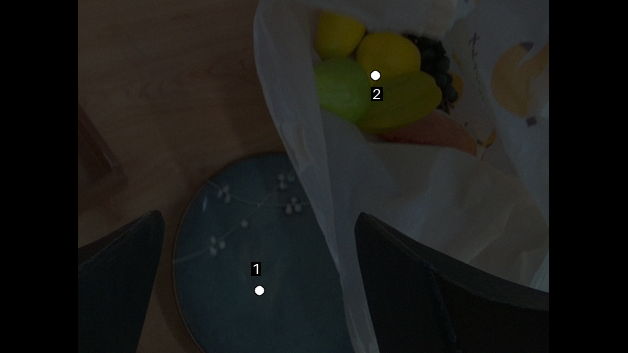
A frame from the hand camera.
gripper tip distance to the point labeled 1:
20.8 cm.
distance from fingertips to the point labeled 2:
31.2 cm.
